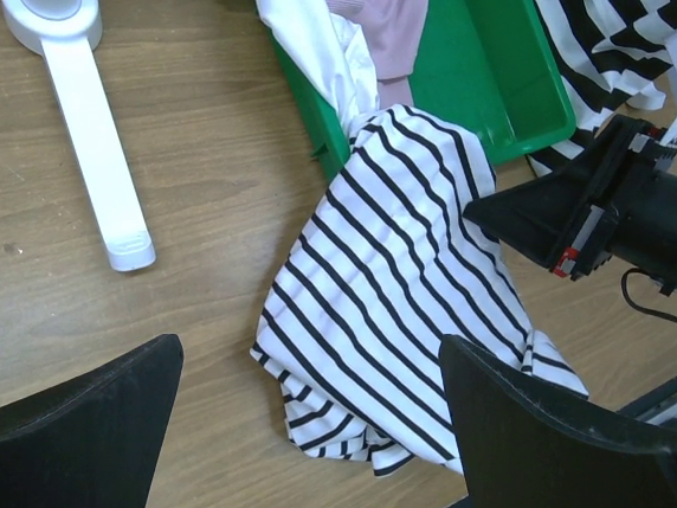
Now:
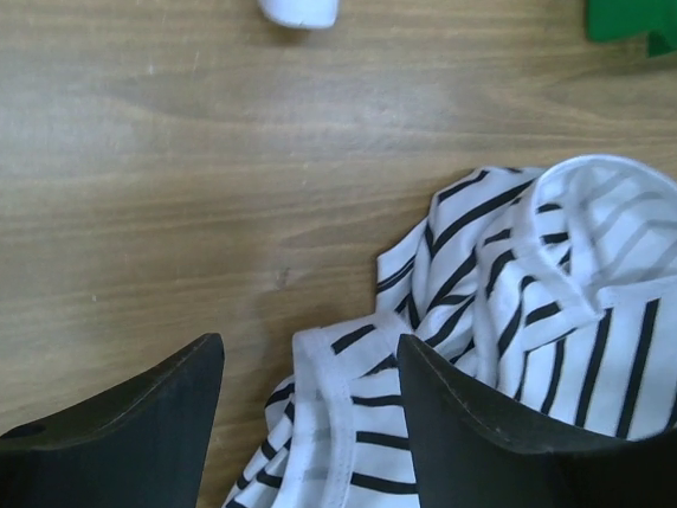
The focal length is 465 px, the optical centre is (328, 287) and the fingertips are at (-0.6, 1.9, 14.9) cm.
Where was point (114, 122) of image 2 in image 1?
[34, 350]
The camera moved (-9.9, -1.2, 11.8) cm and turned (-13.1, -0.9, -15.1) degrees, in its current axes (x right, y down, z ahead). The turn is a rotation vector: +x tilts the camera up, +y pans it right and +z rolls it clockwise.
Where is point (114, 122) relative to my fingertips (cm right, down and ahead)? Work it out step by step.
In image 1: (34, 350)
Lens distortion: too large to triangulate
Depth ≈ 18.5 cm
Right of the camera = (x - centre x) × depth / focal length = (114 - 328) × 18.5 / 465 = -8.5 cm
Down from the camera = (y - centre y) × depth / focal length = (122 - 287) × 18.5 / 465 = -6.6 cm
Offset = (right, down, depth) - fingertips = (-8.5, -6.6, 18.5) - (-0.6, 1.9, 14.9) = (-7.9, -8.5, 3.6) cm
Between the fingers? no
